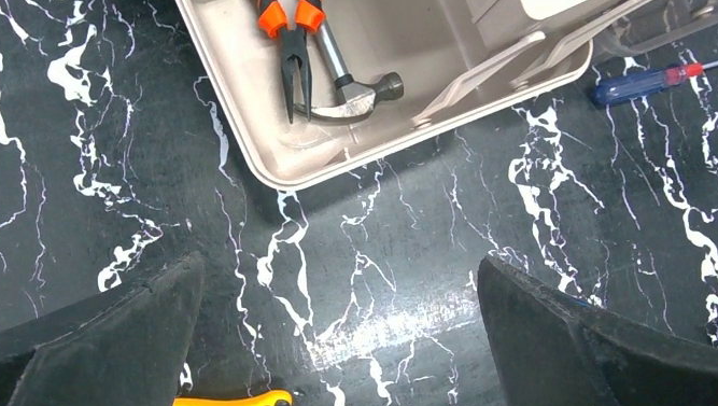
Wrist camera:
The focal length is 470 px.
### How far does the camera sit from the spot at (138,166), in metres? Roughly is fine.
0.32 metres

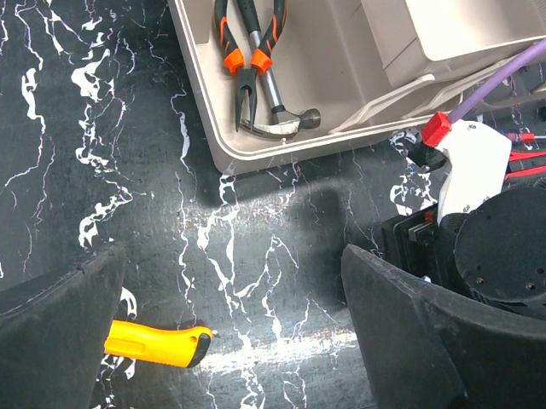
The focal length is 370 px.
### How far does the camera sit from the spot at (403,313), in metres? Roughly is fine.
0.10 metres

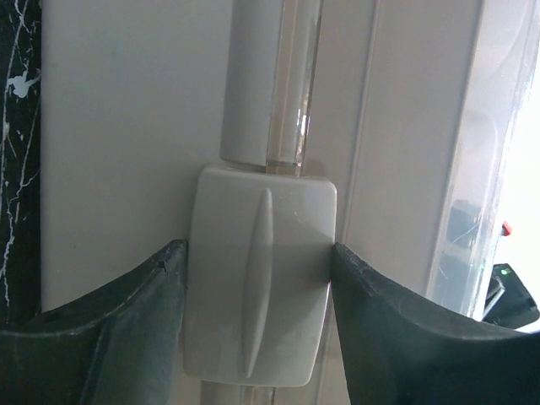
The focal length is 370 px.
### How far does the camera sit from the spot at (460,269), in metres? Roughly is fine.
0.17 metres

